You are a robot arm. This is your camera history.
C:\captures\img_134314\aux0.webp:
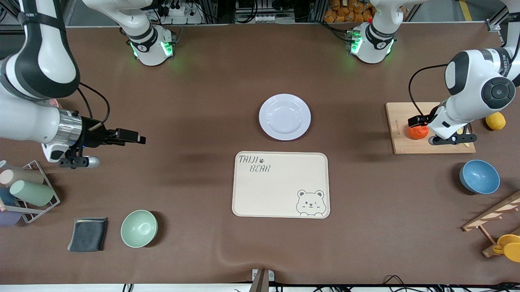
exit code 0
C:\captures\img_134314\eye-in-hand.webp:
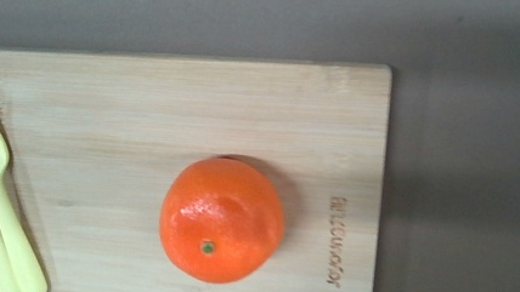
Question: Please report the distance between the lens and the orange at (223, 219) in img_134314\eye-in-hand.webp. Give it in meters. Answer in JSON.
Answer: {"value_m": 0.264}

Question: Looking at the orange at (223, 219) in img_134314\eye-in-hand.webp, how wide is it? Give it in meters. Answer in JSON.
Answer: {"value_m": 0.075}

